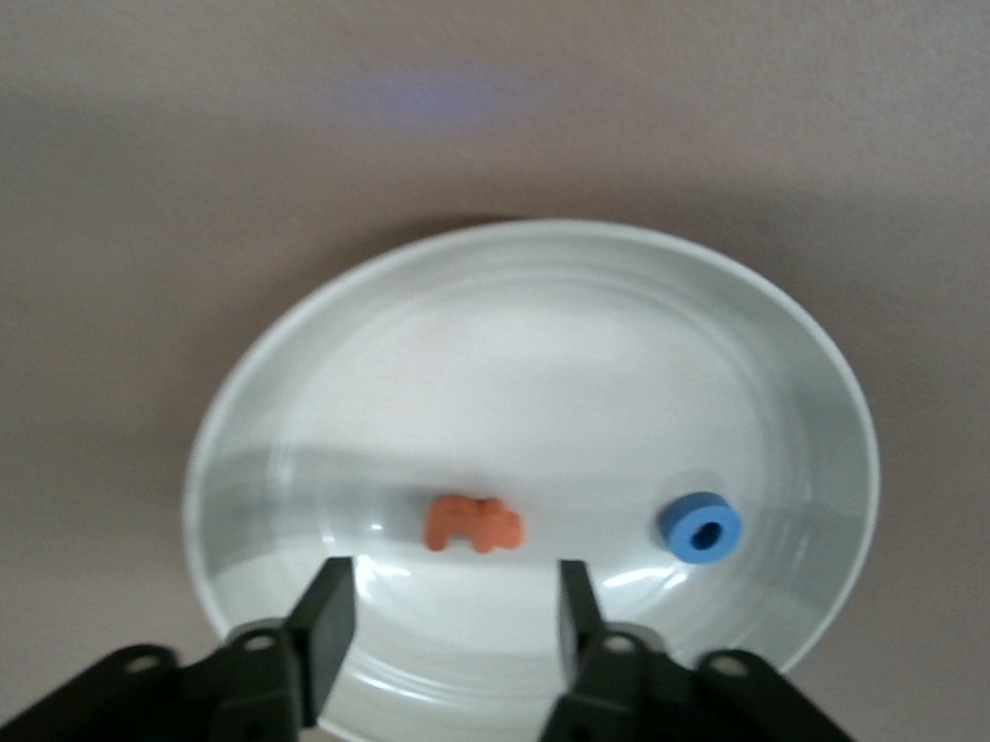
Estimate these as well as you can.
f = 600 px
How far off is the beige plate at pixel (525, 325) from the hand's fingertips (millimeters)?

75 mm

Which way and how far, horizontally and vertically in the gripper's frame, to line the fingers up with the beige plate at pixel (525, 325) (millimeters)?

18 mm to the right, 72 mm up

